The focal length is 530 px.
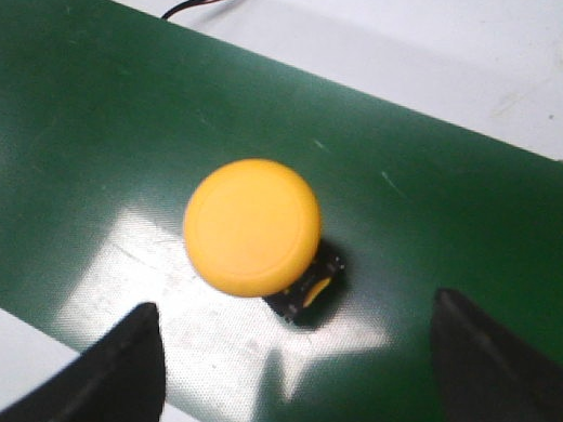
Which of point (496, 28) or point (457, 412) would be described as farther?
point (496, 28)

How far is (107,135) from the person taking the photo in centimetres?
23.7

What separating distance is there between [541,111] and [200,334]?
210 millimetres

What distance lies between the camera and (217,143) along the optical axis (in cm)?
22.8

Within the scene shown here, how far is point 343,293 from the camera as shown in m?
0.202

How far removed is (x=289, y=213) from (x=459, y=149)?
102 mm

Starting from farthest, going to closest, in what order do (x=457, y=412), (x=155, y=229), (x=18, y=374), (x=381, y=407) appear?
(x=18, y=374)
(x=155, y=229)
(x=381, y=407)
(x=457, y=412)

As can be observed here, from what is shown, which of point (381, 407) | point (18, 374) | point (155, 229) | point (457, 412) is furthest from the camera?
point (18, 374)

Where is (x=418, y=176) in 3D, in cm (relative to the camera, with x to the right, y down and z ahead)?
(5.5, -1.4, 21.0)

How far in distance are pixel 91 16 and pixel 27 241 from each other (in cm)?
11.0

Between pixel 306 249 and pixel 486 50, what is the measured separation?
0.216 m

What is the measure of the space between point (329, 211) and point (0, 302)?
140mm

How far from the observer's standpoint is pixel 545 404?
72 millimetres

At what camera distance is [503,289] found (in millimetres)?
194

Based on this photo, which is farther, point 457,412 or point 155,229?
point 155,229

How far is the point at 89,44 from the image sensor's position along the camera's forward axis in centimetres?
25.1

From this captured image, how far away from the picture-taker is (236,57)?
23.7 cm

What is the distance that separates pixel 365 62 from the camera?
304 mm

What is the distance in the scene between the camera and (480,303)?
0.194 meters

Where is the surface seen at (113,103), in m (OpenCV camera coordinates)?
(-0.076, -0.049, 0.241)

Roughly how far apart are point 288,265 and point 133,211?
11.1cm

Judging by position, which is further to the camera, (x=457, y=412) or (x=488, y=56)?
(x=488, y=56)

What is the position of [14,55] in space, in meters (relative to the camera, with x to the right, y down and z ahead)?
(-0.127, -0.074, 0.257)
